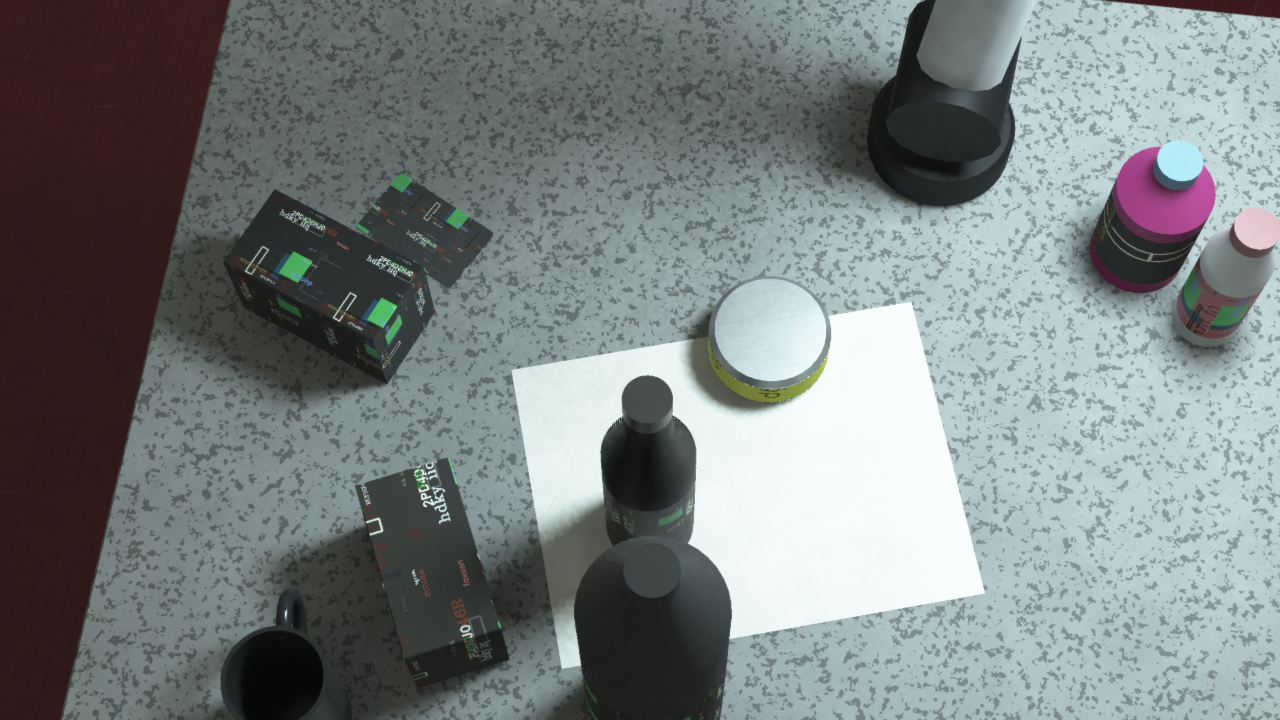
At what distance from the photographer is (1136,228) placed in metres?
1.402

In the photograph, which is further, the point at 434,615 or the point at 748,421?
the point at 748,421

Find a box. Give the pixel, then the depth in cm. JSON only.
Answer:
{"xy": [330, 286], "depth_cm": 140.5}

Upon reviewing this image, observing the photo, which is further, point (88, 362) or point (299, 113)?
point (88, 362)

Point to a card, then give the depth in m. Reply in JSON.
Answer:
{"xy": [425, 230], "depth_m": 1.506}

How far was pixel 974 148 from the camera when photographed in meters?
1.435

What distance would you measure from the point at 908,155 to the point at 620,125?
0.214 m

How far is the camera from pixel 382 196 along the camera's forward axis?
151.7cm

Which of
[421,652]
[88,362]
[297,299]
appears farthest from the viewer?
[88,362]

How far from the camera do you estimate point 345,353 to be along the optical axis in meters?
1.448

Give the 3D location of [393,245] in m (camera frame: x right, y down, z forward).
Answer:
(-0.178, -0.083, 1.502)

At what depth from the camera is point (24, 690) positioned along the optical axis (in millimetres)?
2210

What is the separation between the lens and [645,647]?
1.119 metres

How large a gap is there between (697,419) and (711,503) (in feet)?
0.204

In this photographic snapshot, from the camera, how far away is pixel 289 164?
1.529 metres

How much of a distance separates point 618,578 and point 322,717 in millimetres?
275

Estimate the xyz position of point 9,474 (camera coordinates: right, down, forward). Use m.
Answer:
(-0.698, 0.127, 2.304)

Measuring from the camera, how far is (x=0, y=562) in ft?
7.430

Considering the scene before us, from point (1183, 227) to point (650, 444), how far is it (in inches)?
16.34
